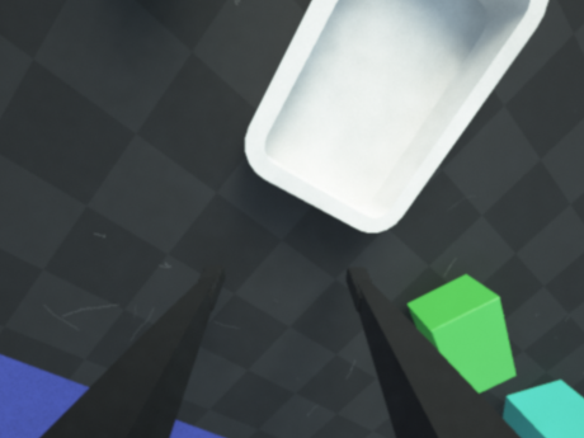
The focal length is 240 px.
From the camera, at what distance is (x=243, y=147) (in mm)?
122

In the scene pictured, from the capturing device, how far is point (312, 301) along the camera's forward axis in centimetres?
16.1

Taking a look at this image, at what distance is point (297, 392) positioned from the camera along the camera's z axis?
188mm

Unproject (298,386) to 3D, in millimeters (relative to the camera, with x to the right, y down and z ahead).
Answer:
(5, 126, 186)

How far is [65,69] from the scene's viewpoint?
0.100 metres

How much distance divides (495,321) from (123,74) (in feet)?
0.796

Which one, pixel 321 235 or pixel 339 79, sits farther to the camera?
pixel 321 235

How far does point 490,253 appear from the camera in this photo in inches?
6.66

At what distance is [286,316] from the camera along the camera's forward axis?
162 millimetres

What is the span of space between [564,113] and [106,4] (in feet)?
0.778

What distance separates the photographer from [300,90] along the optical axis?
114 millimetres

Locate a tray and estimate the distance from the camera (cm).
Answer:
(387, 83), 11.9 cm

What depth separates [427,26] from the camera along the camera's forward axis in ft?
0.371

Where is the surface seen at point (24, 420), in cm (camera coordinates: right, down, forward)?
(-126.9, 95.8, 114.5)

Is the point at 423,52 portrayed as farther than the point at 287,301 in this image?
No

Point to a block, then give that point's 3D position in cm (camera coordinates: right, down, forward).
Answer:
[466, 330], at (10.7, 6.9, 15.5)

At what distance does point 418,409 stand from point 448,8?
0.159 meters

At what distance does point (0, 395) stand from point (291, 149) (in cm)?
181.9
